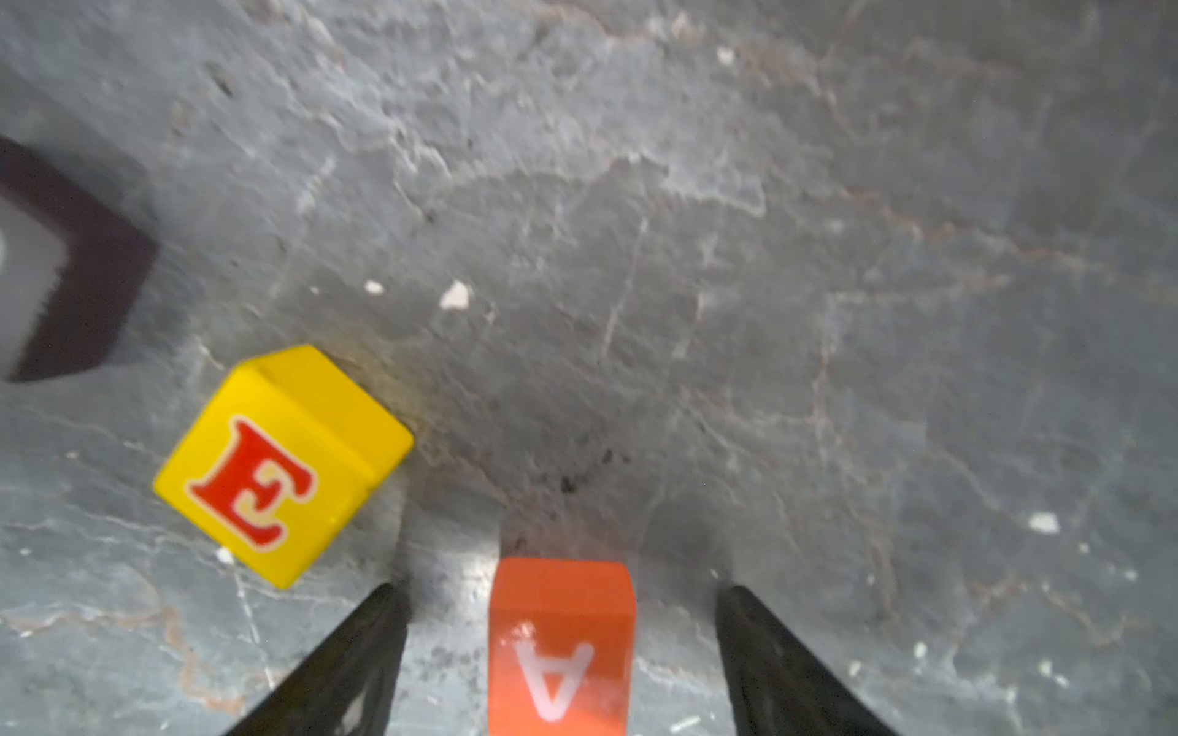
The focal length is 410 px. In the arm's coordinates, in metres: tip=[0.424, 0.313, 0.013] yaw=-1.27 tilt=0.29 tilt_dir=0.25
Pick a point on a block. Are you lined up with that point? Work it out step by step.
Block: at (561, 657)
Going straight down, the gripper lands at: (570, 603)
Gap right in the image ≈ -0.002 m
Gap up in the image ≈ 0.004 m
Image right, in the arm's axes = (cos(yaw), sin(yaw)) = (cos(-1.27), sin(-1.27)) = (0.296, -0.955)
Image up, in the arm's axes = (-sin(yaw), cos(yaw)) = (0.955, 0.296)
Move = gap right × image right + gap up × image up = -0.002 × (0.296, -0.955) + 0.004 × (0.955, 0.296) = (0.003, 0.003) m
Target = tip + move = (0.424, 0.313) + (0.003, 0.003) = (0.427, 0.316) m
Length of the move = √(0.003² + 0.003²) = 0.004 m
Lined up (within 0.02 m)? 0.004 < 0.02, so yes
